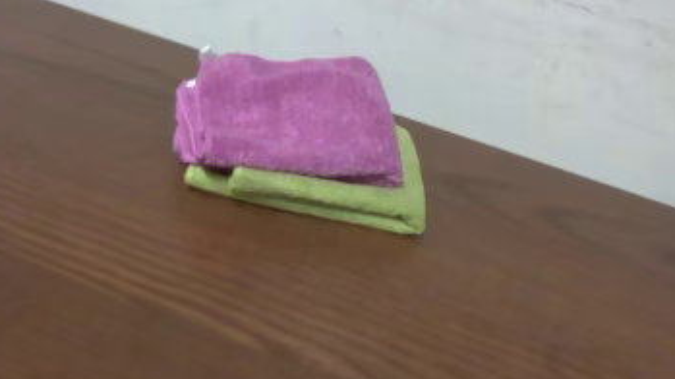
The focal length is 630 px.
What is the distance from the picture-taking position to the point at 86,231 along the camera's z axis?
0.389 m

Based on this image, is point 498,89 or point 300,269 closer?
point 300,269

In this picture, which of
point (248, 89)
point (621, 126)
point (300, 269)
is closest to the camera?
point (300, 269)

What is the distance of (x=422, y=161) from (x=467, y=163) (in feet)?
0.149

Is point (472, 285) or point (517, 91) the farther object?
point (517, 91)

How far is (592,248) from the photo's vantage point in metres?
0.484

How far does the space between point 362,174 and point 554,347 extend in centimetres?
17.4

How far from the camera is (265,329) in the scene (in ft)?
1.127

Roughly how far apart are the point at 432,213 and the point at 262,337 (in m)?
0.193

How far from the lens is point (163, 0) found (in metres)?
0.703

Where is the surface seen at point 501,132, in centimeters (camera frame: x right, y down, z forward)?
(17.1, -5.9, 64.1)

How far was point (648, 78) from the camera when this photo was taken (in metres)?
0.572

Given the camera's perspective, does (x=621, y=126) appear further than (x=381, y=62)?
No

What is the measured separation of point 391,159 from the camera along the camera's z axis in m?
0.455

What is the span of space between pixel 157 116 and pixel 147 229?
15.4 centimetres

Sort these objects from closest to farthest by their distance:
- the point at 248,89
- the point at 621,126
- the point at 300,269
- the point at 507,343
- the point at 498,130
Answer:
the point at 507,343
the point at 300,269
the point at 248,89
the point at 621,126
the point at 498,130

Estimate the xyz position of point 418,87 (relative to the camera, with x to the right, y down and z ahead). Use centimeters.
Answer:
(8.5, -10.4, 65.1)

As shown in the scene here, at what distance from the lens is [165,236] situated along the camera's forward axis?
39.9cm

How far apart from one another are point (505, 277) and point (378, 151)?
0.127 m

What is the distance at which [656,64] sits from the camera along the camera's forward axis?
1.856ft

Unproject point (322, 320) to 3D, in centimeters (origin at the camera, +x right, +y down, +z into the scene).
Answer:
(-0.8, 7.5, 35.9)

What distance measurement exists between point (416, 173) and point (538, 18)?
0.729 feet

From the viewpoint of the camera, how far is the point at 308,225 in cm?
43.8
